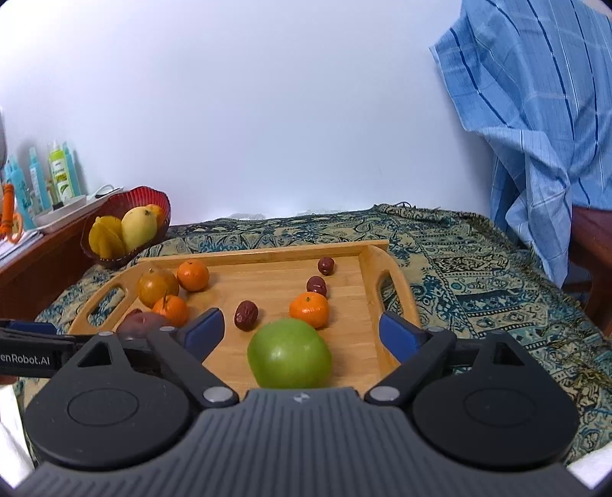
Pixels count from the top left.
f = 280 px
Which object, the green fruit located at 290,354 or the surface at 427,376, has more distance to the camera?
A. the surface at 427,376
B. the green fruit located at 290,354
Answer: B.
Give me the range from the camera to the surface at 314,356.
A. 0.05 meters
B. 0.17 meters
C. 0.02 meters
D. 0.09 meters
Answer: B.
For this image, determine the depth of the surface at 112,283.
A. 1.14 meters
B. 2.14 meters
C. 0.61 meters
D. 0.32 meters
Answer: D.
